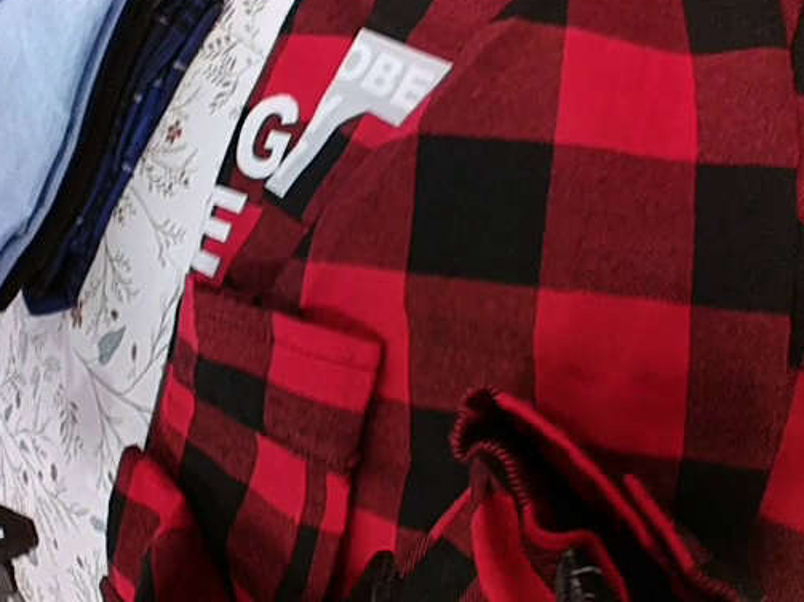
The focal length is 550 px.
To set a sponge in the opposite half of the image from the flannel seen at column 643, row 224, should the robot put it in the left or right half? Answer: left
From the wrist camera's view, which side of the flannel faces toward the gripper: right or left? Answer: left
